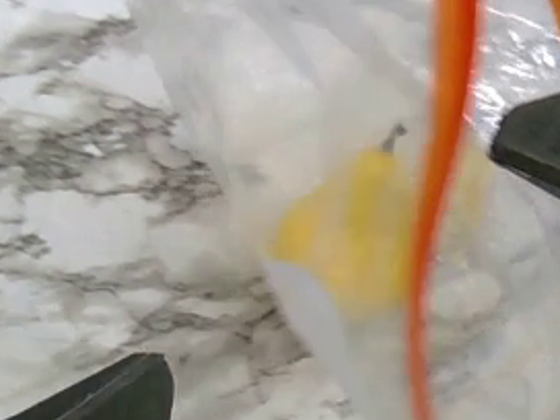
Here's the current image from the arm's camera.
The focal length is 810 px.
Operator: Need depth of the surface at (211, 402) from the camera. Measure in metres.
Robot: 0.392 m
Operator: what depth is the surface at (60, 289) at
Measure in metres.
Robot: 0.386 m
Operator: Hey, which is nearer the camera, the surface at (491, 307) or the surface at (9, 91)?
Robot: The surface at (9, 91)
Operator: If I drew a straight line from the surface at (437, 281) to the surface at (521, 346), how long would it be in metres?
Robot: 0.071 m
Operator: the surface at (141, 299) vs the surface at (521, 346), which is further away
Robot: The surface at (521, 346)
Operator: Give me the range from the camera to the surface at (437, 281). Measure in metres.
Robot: 0.475 m
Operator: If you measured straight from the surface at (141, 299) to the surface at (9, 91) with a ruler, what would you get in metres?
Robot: 0.117 m
